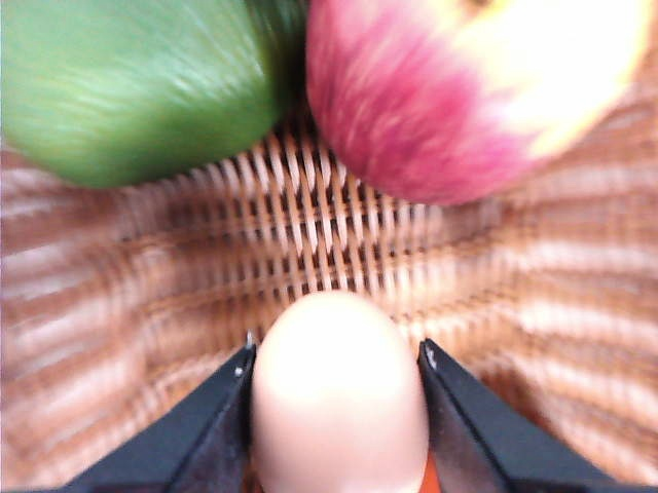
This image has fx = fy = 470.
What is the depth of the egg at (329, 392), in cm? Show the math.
Physical size: about 3.8 cm
Opposite edges: (252, 392), (423, 392)
Apparent size = 423 - 252 = 171 px
Distance = focal length * physical size / apparent size = 470 * 3.8 / 171 = 10.4 cm
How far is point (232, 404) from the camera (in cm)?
9.9
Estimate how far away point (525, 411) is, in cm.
16.9
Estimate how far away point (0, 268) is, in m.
0.12
